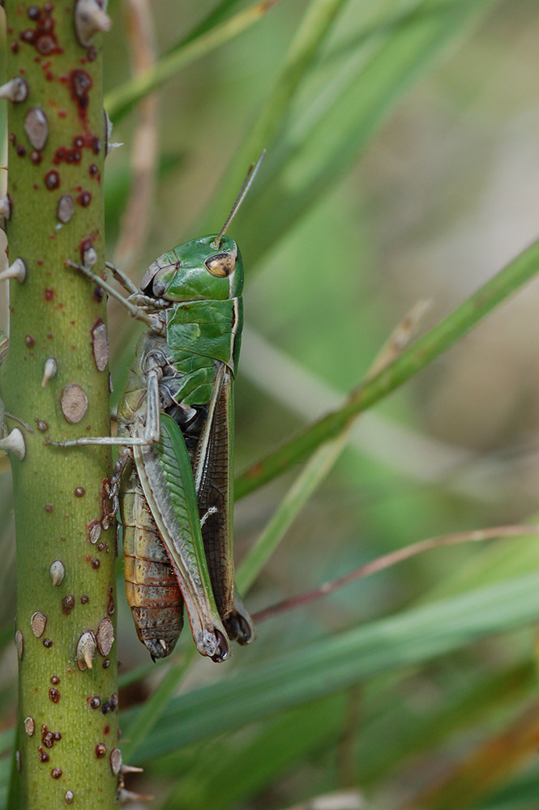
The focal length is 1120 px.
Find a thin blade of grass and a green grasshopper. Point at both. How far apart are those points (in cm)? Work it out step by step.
Thin blade of grass: at (318, 464), depth ≈ 5.5 cm
Green grasshopper: at (180, 445), depth ≈ 5.3 cm
Gap across the image ≈ 0.7 cm
Depth gap = 5.5 - 5.3 = 0.2 cm
Straight-line distance = √(gap across the image² + depth gap²) = √(0.7² + 0.2²) = 0.7 cm
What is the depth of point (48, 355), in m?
0.040
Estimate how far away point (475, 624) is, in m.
0.054
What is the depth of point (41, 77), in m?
0.038
